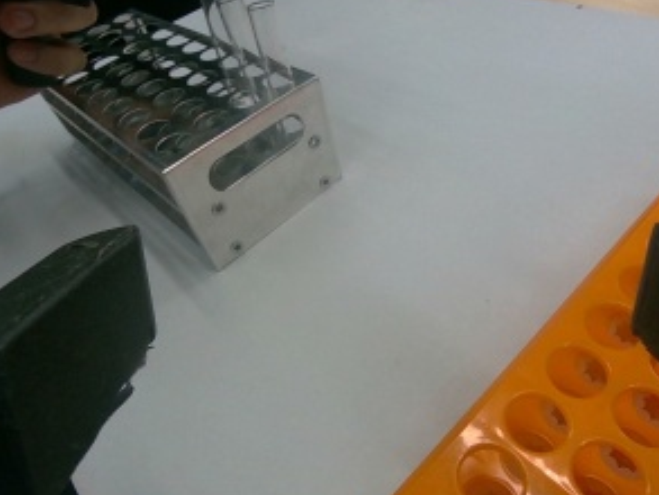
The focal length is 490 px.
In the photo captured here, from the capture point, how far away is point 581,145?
0.29m

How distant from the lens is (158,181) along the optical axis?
10.08 inches

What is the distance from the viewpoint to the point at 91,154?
1.352ft

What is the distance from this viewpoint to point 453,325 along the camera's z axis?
22.9cm

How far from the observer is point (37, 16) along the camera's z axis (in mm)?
279

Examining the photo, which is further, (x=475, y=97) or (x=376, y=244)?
(x=475, y=97)

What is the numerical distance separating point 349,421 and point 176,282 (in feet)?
0.45

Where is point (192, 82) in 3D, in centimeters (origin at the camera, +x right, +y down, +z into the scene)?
(-8.2, -9.9, 29.7)

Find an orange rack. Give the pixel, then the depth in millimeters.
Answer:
(599,424), 139 millimeters

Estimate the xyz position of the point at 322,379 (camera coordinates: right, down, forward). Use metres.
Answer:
(-0.003, 0.060, 0.225)

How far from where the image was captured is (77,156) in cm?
41.5

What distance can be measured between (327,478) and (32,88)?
11.52 inches

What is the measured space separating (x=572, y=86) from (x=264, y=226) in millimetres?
238

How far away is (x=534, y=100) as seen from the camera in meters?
0.34

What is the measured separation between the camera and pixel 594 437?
0.449 feet

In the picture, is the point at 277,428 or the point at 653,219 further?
the point at 277,428
